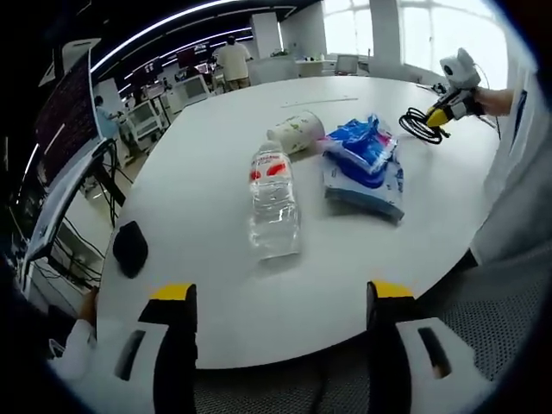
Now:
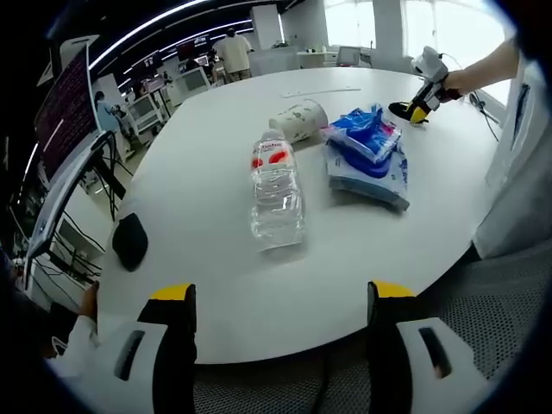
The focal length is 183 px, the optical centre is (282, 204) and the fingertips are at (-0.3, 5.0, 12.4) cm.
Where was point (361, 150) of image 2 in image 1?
[357, 162]
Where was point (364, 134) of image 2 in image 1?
[360, 145]
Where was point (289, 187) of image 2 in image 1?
[286, 199]
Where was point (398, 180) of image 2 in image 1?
[393, 190]
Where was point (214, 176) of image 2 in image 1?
[213, 185]
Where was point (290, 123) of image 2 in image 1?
[287, 135]
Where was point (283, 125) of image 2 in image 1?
[281, 136]
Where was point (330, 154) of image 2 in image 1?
[327, 165]
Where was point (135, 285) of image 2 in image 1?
[135, 291]
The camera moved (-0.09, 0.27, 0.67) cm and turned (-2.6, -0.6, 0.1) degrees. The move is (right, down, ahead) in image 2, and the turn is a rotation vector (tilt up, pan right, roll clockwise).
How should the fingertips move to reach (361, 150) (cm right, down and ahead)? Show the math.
Match in image 1: (357, 162)
Lens distortion: small
With the camera's turn undone = (357, 162) rotated by (2.6, 0.6, -0.1) degrees = (360, 153)
Disparity in y = 153 - 150 = 3 px, too small to triangulate
Depth by eye ≈ 22.3 cm
Right of the camera ≈ 10.7 cm
Down from the camera ≈ -7.3 cm
From the fingertips = (right, down, depth) - fingertips = (10.7, -7.3, 22.3) - (-0.3, 5.0, 12.4) = (11.0, -12.3, 9.9) cm
Is that point where the fingertips would close? no
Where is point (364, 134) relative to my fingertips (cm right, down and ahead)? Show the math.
Match in image 1: (360, 145)
Lens distortion: too large to triangulate
Depth by eye ≈ 23.5 cm
Right of the camera ≈ 12.1 cm
Down from the camera ≈ -10.4 cm
From the fingertips = (right, down, depth) - fingertips = (12.1, -10.4, 23.5) - (-0.3, 5.0, 12.4) = (12.4, -15.4, 11.1) cm
Is that point where the fingertips would close? no
